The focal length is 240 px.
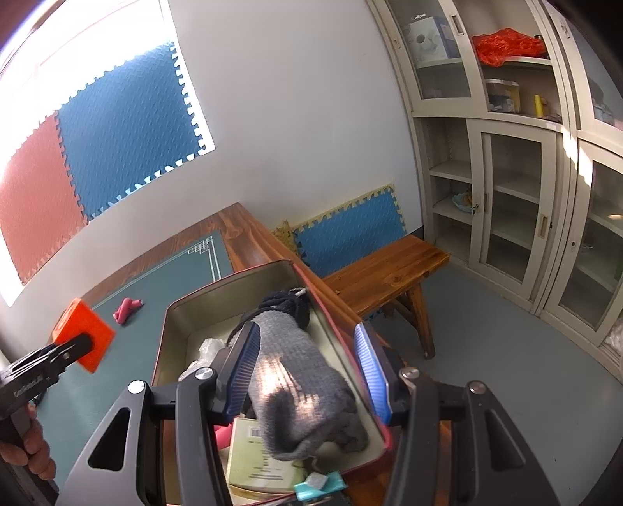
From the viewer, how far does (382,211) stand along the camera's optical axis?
44.76 inches

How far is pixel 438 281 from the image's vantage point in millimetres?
1233

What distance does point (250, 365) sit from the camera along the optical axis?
0.096 meters

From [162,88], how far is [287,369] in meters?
0.985

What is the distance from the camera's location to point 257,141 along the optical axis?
0.808m

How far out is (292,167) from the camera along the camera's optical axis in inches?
35.77

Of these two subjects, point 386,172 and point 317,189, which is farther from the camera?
point 386,172

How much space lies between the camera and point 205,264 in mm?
487

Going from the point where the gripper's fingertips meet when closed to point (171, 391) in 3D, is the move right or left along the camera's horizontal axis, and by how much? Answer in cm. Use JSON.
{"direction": "left", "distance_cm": 4.9}

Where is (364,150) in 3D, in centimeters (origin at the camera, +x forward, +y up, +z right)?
(100.5, 53.9, 27.1)

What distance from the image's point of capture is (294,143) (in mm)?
867

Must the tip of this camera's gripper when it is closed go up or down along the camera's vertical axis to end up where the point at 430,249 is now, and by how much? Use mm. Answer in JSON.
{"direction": "up", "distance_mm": 94}

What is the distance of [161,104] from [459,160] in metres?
1.606

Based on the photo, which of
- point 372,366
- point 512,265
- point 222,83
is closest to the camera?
point 372,366

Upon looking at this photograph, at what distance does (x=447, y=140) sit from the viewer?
1.161 m

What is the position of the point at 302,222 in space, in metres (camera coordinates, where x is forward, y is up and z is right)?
(1.028, 0.184, -0.017)

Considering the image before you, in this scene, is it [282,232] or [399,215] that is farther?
[399,215]

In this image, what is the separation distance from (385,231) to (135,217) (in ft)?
3.753

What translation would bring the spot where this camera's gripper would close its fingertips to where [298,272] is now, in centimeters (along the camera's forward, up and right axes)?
(14.0, 2.8, -1.0)

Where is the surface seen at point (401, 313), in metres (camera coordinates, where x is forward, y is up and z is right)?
(0.899, -0.194, 0.384)

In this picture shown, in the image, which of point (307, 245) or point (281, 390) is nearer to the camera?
point (281, 390)

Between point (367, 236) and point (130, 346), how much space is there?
1.068m

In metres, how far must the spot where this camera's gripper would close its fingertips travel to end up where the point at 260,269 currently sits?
0.183

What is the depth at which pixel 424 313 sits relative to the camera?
0.780m

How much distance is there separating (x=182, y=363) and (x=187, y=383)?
0.725 feet

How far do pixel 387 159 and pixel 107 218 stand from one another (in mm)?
1286

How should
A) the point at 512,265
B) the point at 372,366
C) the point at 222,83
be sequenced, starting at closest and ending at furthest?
the point at 372,366 → the point at 222,83 → the point at 512,265
